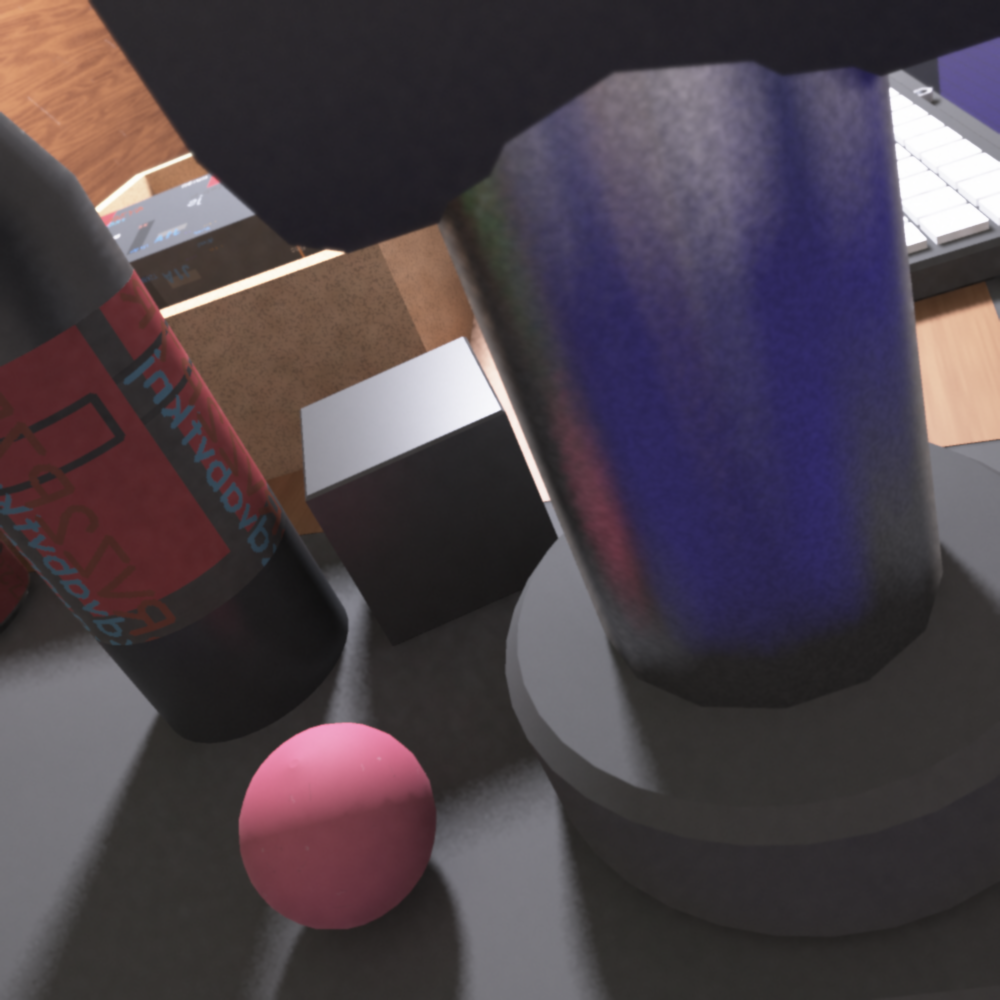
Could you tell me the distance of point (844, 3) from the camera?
3.48 inches

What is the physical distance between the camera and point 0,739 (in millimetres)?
286

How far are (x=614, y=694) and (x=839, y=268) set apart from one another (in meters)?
0.09

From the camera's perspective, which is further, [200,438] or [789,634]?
[200,438]

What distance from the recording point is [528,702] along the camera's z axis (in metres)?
0.17

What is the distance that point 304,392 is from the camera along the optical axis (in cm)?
34.0

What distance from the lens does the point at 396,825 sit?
16.9 centimetres

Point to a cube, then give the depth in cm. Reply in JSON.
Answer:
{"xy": [424, 491], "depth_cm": 22.9}

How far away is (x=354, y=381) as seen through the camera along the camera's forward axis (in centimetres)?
33.6

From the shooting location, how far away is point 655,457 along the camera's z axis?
0.12 meters

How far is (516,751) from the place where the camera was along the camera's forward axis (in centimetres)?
20.8

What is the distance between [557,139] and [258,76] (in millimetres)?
32

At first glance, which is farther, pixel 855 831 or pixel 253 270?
pixel 253 270

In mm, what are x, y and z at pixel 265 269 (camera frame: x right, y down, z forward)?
(-113, -111, 435)

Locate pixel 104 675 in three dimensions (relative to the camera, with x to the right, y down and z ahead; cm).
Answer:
(-12.9, 5.7, 29.4)

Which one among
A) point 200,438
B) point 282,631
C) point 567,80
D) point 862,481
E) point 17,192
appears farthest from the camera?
point 282,631

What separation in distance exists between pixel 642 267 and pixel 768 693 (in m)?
0.08

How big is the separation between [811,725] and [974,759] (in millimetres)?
23
